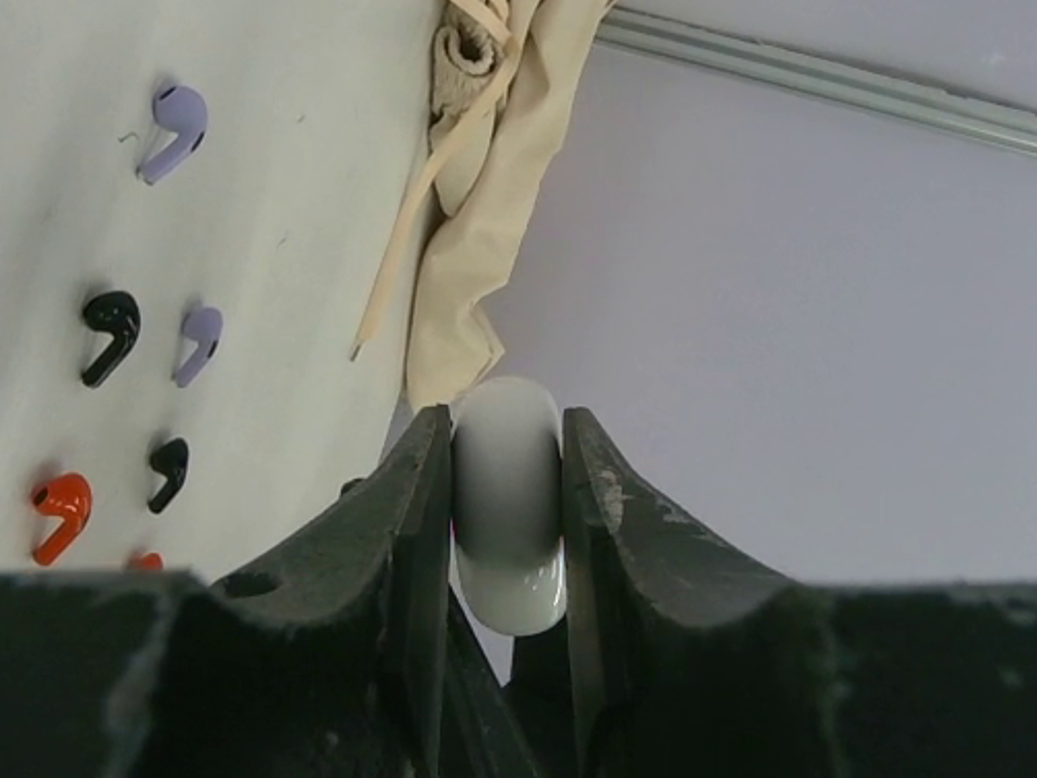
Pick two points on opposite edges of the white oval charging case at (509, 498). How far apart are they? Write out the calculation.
Physical size: about 4.6 cm
Endpoints: (509, 376), (509, 636)
Apparent size = 636 - 376 = 260 px
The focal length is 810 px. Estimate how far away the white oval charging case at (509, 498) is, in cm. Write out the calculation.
Depth = focal length * physical size / apparent size = 810 * 4.6 / 260 = 14.3 cm
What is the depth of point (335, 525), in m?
0.09
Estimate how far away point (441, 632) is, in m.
0.12
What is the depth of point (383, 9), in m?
0.42
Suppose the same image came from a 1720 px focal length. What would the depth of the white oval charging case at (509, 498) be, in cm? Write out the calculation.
Depth = focal length * physical size / apparent size = 1720 * 4.6 / 260 = 30.4 cm
